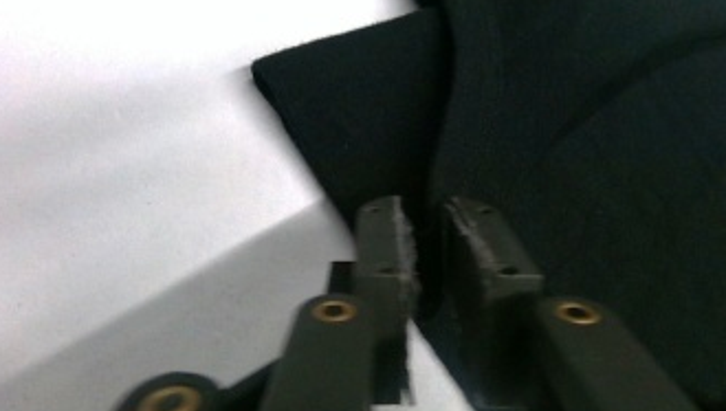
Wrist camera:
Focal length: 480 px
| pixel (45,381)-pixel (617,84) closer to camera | pixel (45,381) |
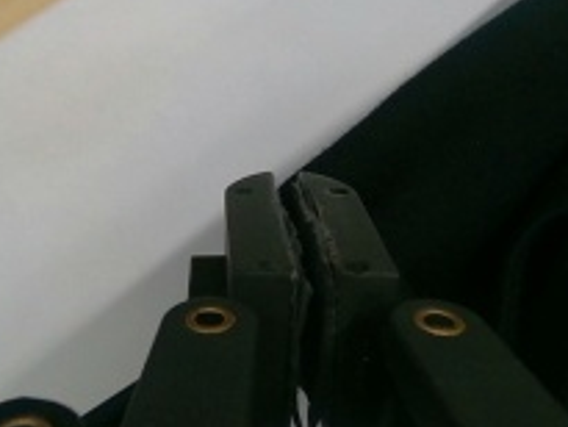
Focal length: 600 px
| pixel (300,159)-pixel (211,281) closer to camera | pixel (211,281) |
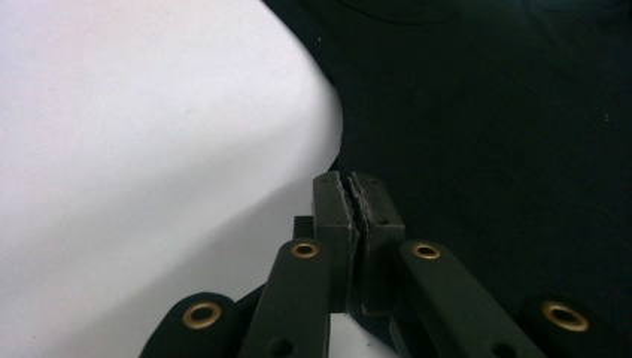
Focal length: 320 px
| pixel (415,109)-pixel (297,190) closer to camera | pixel (297,190) |
